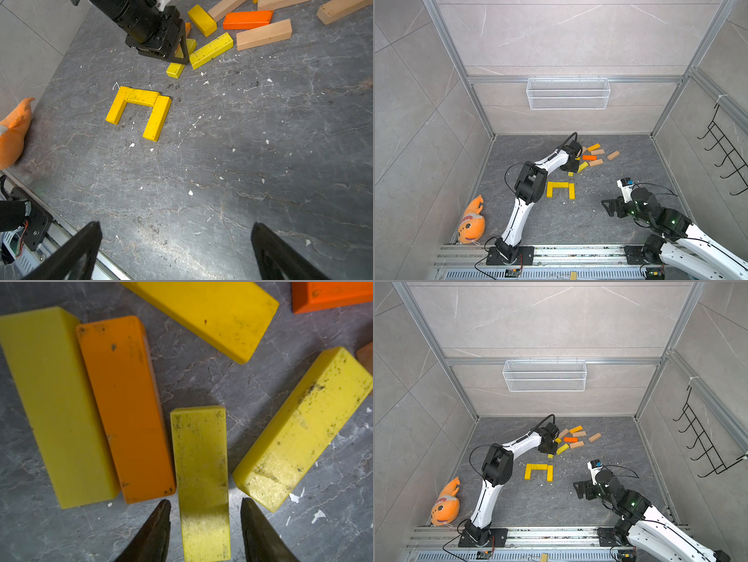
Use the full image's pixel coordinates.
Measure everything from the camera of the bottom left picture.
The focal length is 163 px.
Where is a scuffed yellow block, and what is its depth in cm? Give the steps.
Location: (201, 471)
Edge pixels: (177, 487), (227, 483)
Span in pixels = √((227 - 177)² + (487 - 483)²) = 50 px
True span ≈ 2.9 cm
Distance = focal length · true span / span in pixels = 163 · 2.9 / 50 = 9.5 cm
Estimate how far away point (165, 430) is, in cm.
9.2
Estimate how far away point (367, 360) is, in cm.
9.2
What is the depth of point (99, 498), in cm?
8.7
